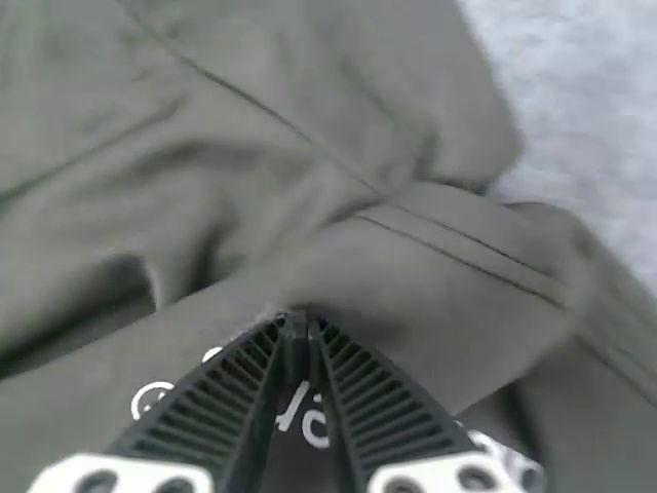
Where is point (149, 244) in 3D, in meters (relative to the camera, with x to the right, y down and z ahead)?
(-0.057, -0.001, 0.139)

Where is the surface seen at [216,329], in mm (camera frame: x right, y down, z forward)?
(-37, 24, 138)

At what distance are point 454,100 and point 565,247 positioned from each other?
0.183 feet

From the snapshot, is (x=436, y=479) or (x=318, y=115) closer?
(x=436, y=479)

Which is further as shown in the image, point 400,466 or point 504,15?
point 504,15

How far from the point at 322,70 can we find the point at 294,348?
0.09 m

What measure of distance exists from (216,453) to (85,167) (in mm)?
102

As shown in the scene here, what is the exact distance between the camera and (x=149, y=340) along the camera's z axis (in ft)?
0.45

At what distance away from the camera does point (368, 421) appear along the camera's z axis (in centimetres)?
8.9

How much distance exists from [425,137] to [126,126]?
0.09 meters

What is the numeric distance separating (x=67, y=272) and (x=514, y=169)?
0.474 ft

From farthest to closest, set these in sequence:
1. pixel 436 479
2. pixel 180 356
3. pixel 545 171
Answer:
1. pixel 545 171
2. pixel 180 356
3. pixel 436 479

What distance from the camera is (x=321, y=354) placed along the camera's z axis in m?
0.11

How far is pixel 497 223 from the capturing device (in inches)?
5.50

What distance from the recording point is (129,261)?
0.14 m

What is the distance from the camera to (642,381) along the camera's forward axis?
14.2 cm

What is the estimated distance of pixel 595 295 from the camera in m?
0.14

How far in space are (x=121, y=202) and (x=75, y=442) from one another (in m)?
0.07

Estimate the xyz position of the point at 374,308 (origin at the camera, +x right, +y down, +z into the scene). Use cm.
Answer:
(1.0, 1.8, 13.6)

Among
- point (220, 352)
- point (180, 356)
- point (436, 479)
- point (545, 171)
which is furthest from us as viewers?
point (545, 171)

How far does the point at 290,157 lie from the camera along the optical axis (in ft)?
0.47

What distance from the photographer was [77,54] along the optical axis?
0.485 feet
